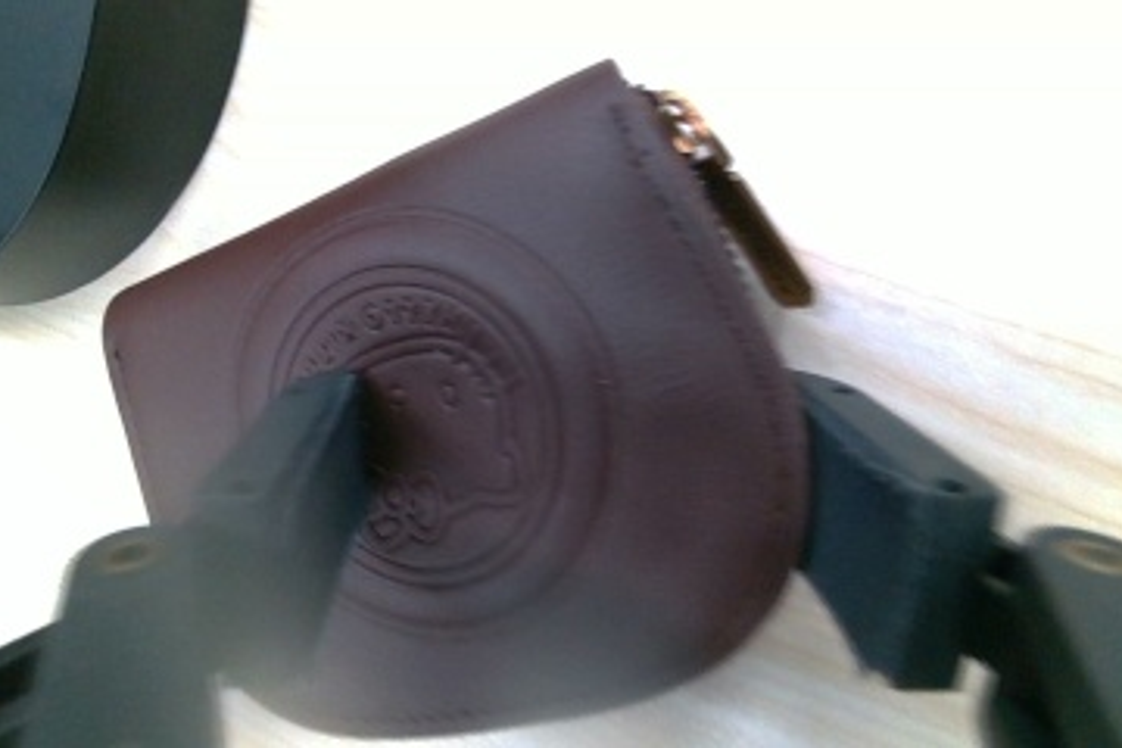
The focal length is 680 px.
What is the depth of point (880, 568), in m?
0.068
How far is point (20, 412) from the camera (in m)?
0.159
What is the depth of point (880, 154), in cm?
9.9
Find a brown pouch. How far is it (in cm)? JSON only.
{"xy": [509, 275], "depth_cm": 9.2}
